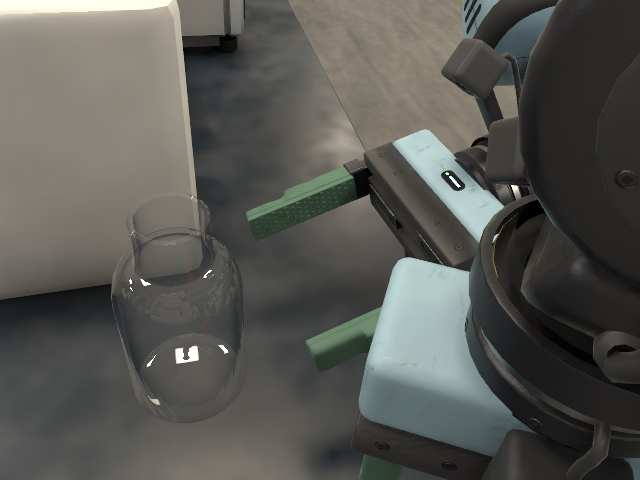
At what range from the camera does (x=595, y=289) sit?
112mm

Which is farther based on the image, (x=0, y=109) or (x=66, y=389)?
(x=66, y=389)

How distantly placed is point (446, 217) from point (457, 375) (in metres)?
0.18

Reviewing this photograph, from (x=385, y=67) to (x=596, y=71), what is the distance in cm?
254.9

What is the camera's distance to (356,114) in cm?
220.8

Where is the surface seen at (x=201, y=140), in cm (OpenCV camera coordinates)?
(-11.7, -9.8, 57.6)

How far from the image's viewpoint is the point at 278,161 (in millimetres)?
559

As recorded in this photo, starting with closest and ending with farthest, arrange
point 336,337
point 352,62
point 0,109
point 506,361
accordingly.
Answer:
1. point 506,361
2. point 336,337
3. point 0,109
4. point 352,62

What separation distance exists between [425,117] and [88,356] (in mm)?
2000

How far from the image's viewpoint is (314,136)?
1.954ft

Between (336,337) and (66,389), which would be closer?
(336,337)

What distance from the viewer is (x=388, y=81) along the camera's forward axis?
95.45 inches

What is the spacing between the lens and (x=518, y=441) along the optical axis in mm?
150

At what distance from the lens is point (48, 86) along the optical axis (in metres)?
0.32

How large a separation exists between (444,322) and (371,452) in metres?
0.05

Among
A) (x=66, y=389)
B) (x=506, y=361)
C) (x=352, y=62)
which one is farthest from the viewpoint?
(x=352, y=62)

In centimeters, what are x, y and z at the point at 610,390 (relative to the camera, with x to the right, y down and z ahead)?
(5.9, 3.1, 11.9)

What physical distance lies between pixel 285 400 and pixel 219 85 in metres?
0.41

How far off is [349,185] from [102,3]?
0.18m

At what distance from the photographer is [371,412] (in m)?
0.17

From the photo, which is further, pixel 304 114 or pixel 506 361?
pixel 304 114

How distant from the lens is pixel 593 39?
0.08 meters

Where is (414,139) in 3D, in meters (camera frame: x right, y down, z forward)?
(0.061, -0.065, 0.378)
